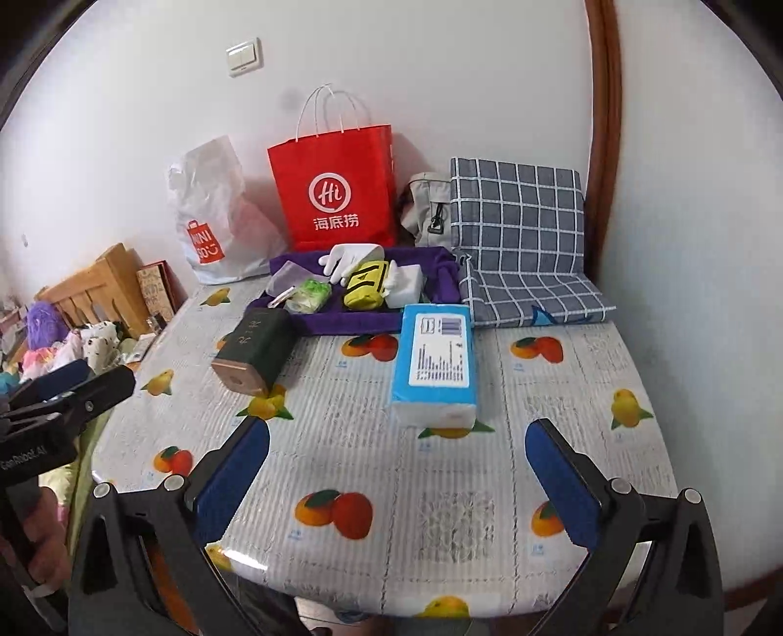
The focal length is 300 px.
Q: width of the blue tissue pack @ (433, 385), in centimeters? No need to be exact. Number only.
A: 9
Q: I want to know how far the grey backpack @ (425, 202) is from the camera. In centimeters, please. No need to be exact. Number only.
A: 55
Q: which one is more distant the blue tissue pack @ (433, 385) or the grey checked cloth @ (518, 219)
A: grey checked cloth
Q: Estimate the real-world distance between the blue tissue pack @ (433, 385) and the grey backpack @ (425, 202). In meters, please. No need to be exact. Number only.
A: 0.40
